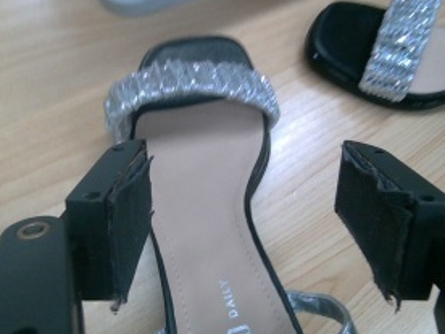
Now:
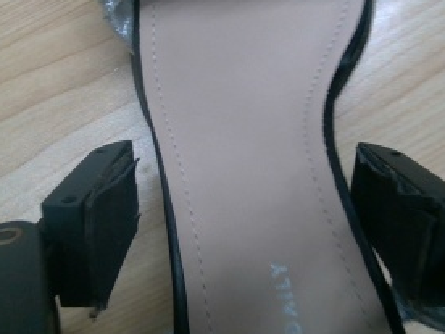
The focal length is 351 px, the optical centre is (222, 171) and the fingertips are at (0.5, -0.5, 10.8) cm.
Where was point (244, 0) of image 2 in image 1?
[195, 139]
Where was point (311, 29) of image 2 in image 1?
[235, 154]
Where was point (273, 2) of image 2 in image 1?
[212, 139]
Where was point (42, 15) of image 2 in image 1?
[66, 147]
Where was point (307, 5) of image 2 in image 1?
[231, 141]
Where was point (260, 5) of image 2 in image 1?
[204, 142]
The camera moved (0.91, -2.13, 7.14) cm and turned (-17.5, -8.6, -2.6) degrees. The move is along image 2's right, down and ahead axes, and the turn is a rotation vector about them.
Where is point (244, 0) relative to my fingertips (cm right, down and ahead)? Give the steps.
In image 1: (195, 139)
Lens distortion: small, but there's too little parallax to triangulate reliably
Depth ≈ 11.7 cm
Right of the camera = (x - centre x) * depth / focal length = (244 - 222) * 11.7 / 351 = 0.7 cm
Down from the camera = (y - centre y) * depth / focal length = (0 - 171) * 11.7 / 351 = -5.7 cm
Offset = (right, down, depth) - fingertips = (0.7, -5.7, 11.7) - (0.5, -0.5, 10.8) = (0.2, -5.2, 0.9) cm
Would closing now pinch that exact spot? no
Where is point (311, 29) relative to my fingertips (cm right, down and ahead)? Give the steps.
In image 1: (235, 154)
Lens distortion: small, but there's too little parallax to triangulate reliably
Depth ≈ 11.5 cm
Right of the camera = (x - centre x) * depth / focal length = (311 - 222) * 11.5 / 351 = 2.9 cm
Down from the camera = (y - centre y) * depth / focal length = (29 - 171) * 11.5 / 351 = -4.7 cm
Offset = (right, down, depth) - fingertips = (2.9, -4.7, 11.5) - (0.5, -0.5, 10.8) = (2.4, -4.2, 0.7) cm
Would closing now pinch that exact spot? no
